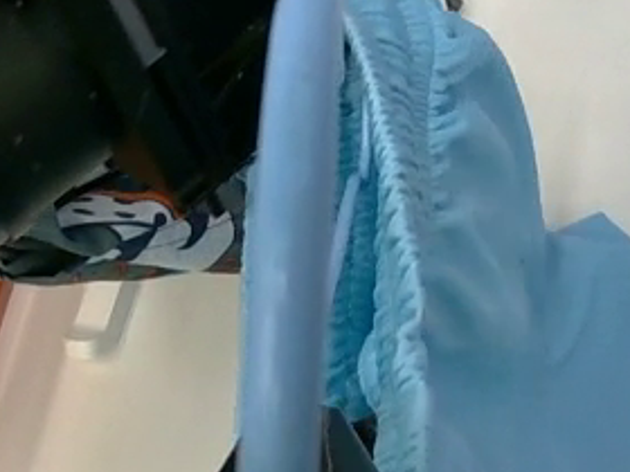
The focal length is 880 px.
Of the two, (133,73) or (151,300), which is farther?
(151,300)

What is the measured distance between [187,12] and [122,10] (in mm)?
36

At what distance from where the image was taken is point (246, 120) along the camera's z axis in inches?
10.39

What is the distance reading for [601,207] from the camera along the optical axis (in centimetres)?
57.3

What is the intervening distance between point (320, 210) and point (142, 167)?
0.17 metres

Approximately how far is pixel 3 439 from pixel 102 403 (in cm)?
8.4

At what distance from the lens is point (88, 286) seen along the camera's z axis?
0.65m

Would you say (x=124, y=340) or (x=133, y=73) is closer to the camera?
(x=133, y=73)

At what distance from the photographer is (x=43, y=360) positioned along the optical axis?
0.66 m

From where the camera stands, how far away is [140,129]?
0.731 ft

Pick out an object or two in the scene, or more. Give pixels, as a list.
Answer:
- thin pale blue plastic hanger (289, 189)

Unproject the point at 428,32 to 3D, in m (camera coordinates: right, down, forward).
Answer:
(0.034, -0.061, 0.273)

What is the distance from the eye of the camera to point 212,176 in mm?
248

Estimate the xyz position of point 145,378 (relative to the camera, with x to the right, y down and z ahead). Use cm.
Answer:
(-12.1, 10.2, 62.2)

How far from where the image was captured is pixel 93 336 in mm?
629

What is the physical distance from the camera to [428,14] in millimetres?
278

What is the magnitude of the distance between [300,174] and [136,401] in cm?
56.7
